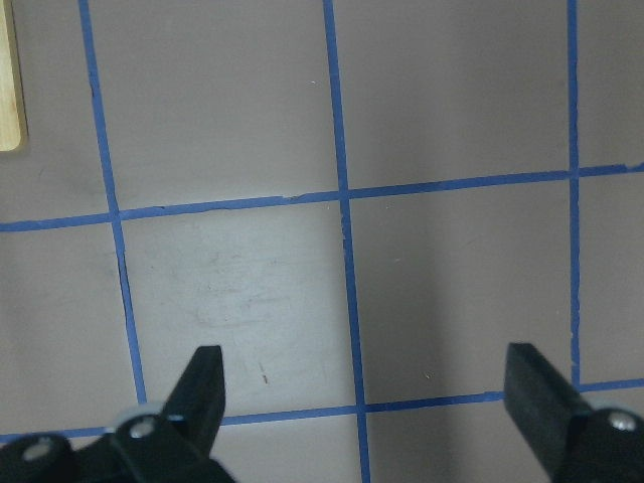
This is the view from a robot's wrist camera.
Is the spot at column 227, row 179 less than 200 millimetres from the camera? Yes or no?
no
Is the spot at column 630, row 371 less than 300 millimetres from the camera? Yes or no?
no
Is the spot at column 507, row 441 less than 300 millimetres from the camera? Yes or no?
no
Is the spot at column 182, row 17 less than 900 millimetres from the camera? Yes or no?
yes
